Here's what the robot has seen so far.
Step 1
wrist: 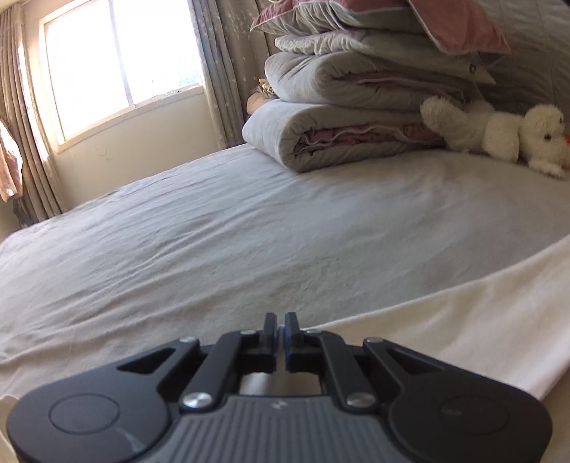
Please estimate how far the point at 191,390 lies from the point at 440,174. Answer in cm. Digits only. 42.0
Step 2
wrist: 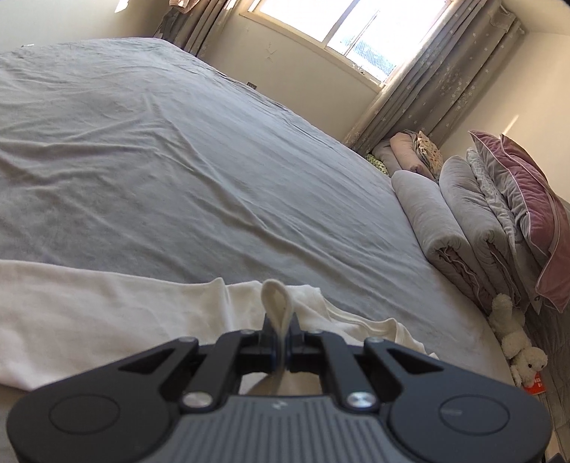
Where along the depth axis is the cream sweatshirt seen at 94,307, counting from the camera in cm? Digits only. 16.6
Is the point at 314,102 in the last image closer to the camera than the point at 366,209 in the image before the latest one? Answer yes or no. No
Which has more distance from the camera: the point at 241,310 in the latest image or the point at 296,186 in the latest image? point at 296,186 in the latest image
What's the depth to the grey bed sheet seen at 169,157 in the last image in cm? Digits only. 38.4
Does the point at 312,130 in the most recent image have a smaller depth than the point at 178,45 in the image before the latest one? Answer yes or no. Yes
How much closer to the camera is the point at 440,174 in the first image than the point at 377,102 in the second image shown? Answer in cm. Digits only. 164.6
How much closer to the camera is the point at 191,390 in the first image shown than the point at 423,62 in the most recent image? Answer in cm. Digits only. 171.0
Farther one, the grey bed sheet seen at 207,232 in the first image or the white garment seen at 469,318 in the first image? grey bed sheet
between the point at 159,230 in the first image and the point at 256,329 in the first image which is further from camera point at 159,230 in the first image
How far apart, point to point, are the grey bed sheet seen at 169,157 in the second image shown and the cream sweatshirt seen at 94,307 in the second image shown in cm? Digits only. 27.6
